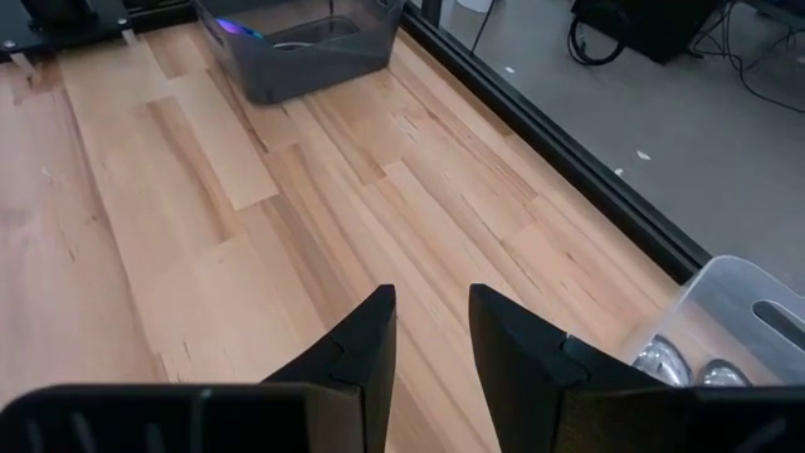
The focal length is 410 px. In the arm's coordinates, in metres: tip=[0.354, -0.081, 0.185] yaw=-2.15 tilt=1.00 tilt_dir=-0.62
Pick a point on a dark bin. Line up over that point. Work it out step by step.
Dark bin: at (294, 45)
Spot straight below the gripper: (397, 436)
Offset right in the picture ≈ -0.111 m
Offset up in the picture ≈ 0.343 m
Picture right, in the arm's axes = (cos(yaw), sin(yaw)) = (cos(-2.15), sin(-2.15)) = (-0.547, -0.837)
Picture up, in the arm's axes = (-sin(yaw), cos(yaw)) = (0.837, -0.547)
Move = offset right × picture right + offset up × picture up = -0.111 × (-0.547, -0.837) + 0.343 × (0.837, -0.547) = (0.348, -0.095) m
New position = tip + move = (0.354, -0.081) + (0.348, -0.095) = (0.702, -0.176) m
Length of the move = √(0.348² + (-0.095)²) = 0.361 m
Lined up before moving (within 0.02 m)? 0.361 ≥ 0.02, so no
